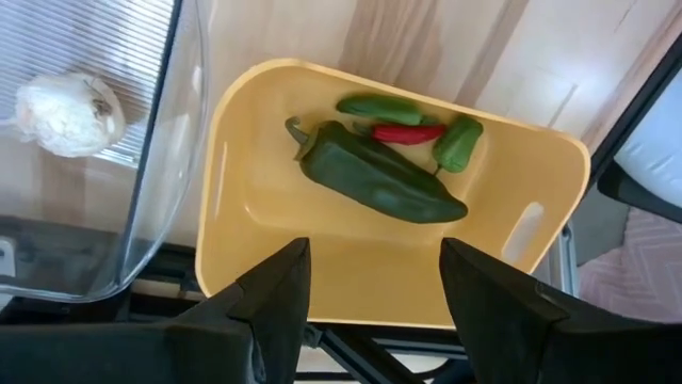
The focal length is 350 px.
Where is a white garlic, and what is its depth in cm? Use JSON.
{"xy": [65, 113], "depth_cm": 16.4}
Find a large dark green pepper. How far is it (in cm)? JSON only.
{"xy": [379, 184], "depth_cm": 22.3}
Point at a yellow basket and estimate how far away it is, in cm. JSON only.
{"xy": [319, 266], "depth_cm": 24.7}
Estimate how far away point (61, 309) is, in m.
0.192
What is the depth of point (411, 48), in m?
0.219
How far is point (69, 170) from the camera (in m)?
0.218
